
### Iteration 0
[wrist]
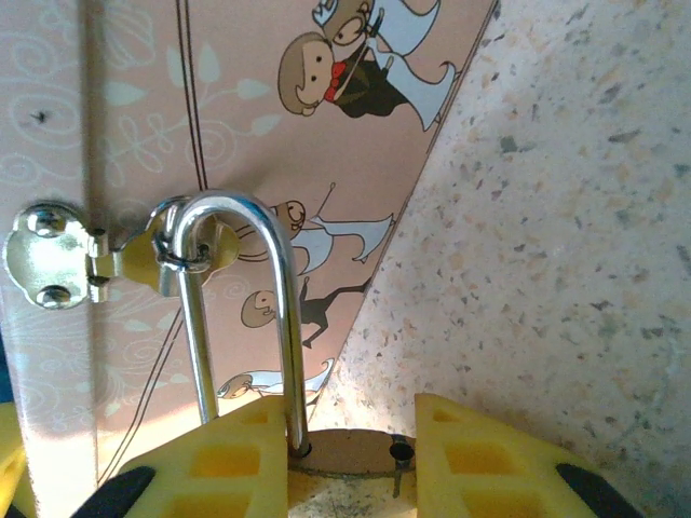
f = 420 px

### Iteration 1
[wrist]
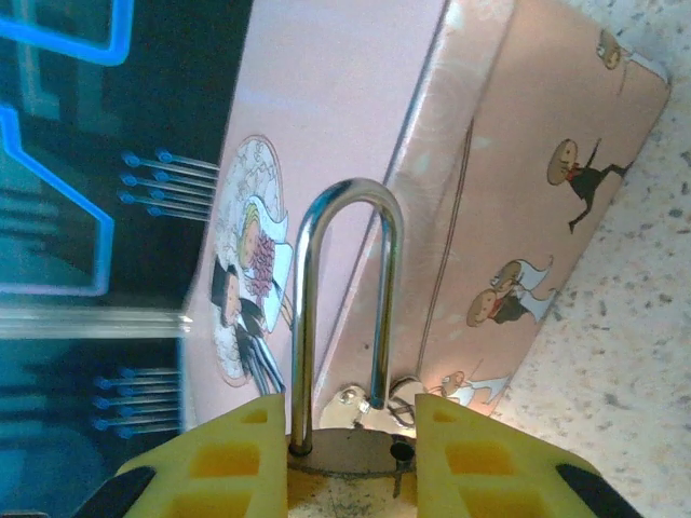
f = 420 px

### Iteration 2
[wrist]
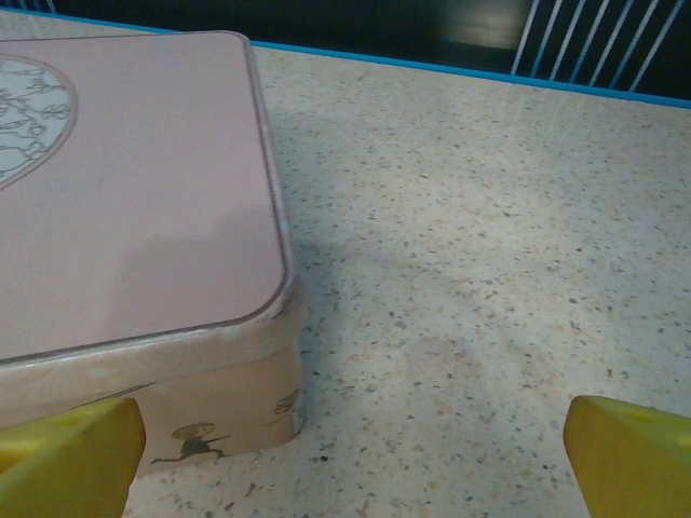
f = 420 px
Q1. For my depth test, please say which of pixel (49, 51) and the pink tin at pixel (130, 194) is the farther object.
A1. Pixel (49, 51).

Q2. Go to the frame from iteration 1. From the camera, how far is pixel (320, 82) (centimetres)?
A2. 13.5 centimeters.

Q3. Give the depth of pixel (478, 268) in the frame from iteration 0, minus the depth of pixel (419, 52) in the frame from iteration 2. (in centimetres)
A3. -32.4 centimeters.

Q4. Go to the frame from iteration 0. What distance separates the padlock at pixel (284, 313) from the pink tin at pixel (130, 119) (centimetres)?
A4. 4.1 centimeters.

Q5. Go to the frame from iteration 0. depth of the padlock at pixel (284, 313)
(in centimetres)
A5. 7.7 centimeters.

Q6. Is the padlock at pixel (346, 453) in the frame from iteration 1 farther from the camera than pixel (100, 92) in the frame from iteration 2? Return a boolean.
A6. False

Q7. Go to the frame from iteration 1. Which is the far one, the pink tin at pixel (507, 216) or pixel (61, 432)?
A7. Pixel (61, 432).

